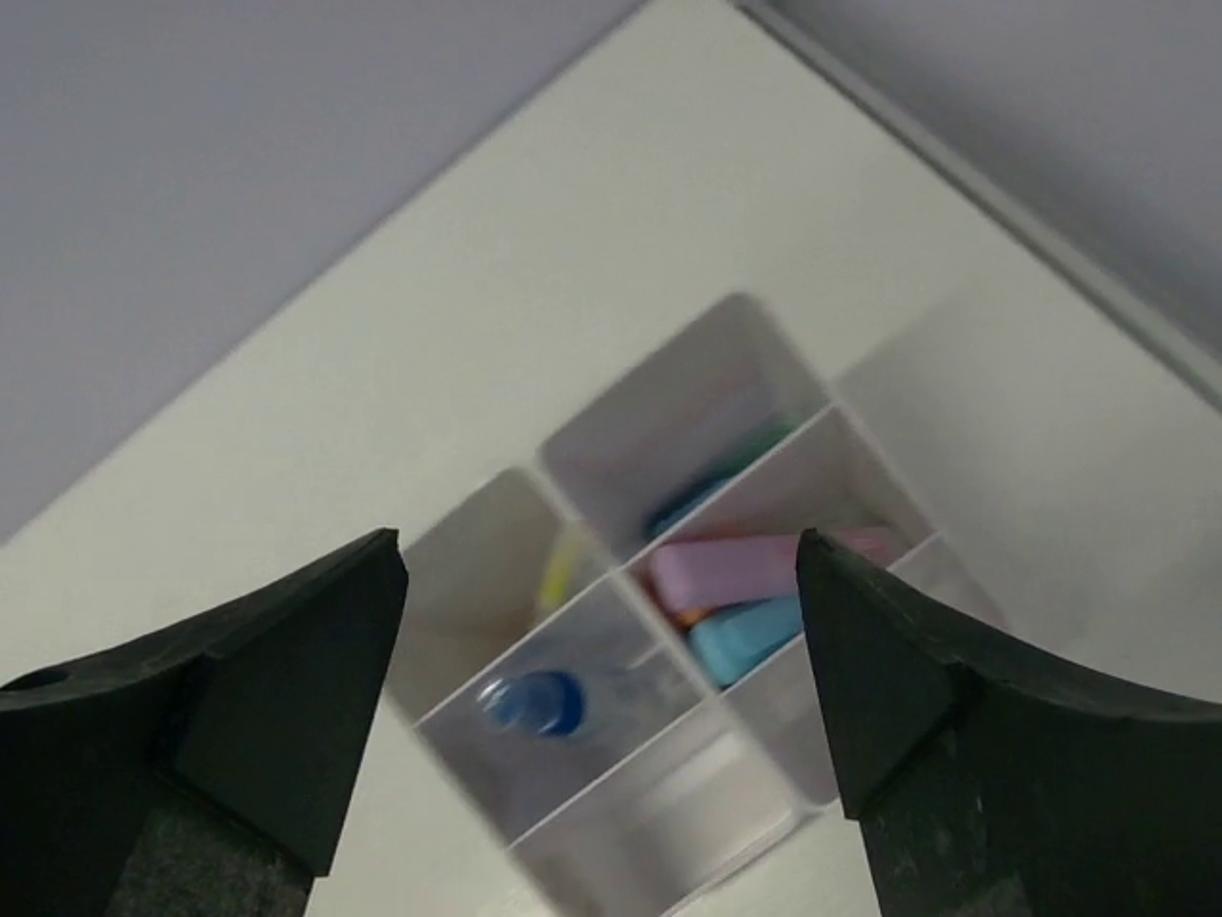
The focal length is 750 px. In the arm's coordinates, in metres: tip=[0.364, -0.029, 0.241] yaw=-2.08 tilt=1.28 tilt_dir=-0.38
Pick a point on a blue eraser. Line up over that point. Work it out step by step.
Blue eraser: pixel (757, 639)
Going straight down, the gripper lands at: (764, 634)
Offset right in the image ≈ -0.003 m
Offset up in the image ≈ -0.001 m
Image right, in the arm's axes = (cos(yaw), sin(yaw)) = (cos(-2.08), sin(-2.08)) = (-0.487, -0.873)
Image up, in the arm's axes = (-sin(yaw), cos(yaw)) = (0.873, -0.487)
Move = offset right × image right + offset up × image up = -0.003 × (-0.487, -0.873) + (-0.001) × (0.873, -0.487) = (0.001, 0.003) m
New position = tip + move = (0.364, -0.029) + (0.001, 0.003) = (0.365, -0.026) m
Distance to move = √(0.001² + 0.003²) = 0.003 m
Already lined up (within 0.02 m)? 0.003 < 0.02, so yes
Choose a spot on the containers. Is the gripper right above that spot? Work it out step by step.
Containers: pixel (648, 824)
Going straight down, the gripper lands at: (764, 634)
Offset right in the image ≈ -0.080 m
Offset up in the image ≈ -0.069 m
Image right, in the arm's axes = (cos(yaw), sin(yaw)) = (cos(-2.08), sin(-2.08)) = (-0.487, -0.873)
Image up, in the arm's axes = (-sin(yaw), cos(yaw)) = (0.873, -0.487)
Move = offset right × image right + offset up × image up = -0.080 × (-0.487, -0.873) + (-0.069) × (0.873, -0.487) = (-0.021, 0.103) m
New position = tip + move = (0.364, -0.029) + (-0.021, 0.103) = (0.343, 0.074) m
Distance to move = √((-0.021)² + 0.103²) = 0.105 m
Lined up (within 0.02 m)? 0.105 ≥ 0.02, so no
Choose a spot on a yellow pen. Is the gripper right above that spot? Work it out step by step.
Yellow pen: pixel (562, 568)
Going straight down, the gripper lands at: (764, 634)
Offset right in the image ≈ -0.064 m
Offset up in the image ≈ 0.022 m
Image right, in the arm's axes = (cos(yaw), sin(yaw)) = (cos(-2.08), sin(-2.08)) = (-0.487, -0.873)
Image up, in the arm's axes = (-sin(yaw), cos(yaw)) = (0.873, -0.487)
Move = offset right × image right + offset up × image up = -0.064 × (-0.487, -0.873) + 0.022 × (0.873, -0.487) = (0.050, 0.045) m
New position = tip + move = (0.364, -0.029) + (0.050, 0.045) = (0.414, 0.016) m
Distance to move = √(0.050² + 0.045²) = 0.067 m
Lined up (within 0.02 m)? 0.067 ≥ 0.02, so no
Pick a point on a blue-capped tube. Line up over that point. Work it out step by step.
Blue-capped tube: pixel (535, 702)
Going straight down, the gripper lands at: (764, 634)
Offset right in the image ≈ -0.068 m
Offset up in the image ≈ -0.023 m
Image right, in the arm's axes = (cos(yaw), sin(yaw)) = (cos(-2.08), sin(-2.08)) = (-0.487, -0.873)
Image up, in the arm's axes = (-sin(yaw), cos(yaw)) = (0.873, -0.487)
Move = offset right × image right + offset up × image up = -0.068 × (-0.487, -0.873) + (-0.023) × (0.873, -0.487) = (0.013, 0.071) m
New position = tip + move = (0.364, -0.029) + (0.013, 0.071) = (0.377, 0.042) m
Distance to move = √(0.013² + 0.071²) = 0.072 m
Already lined up (within 0.02 m)? 0.072 ≥ 0.02, so no
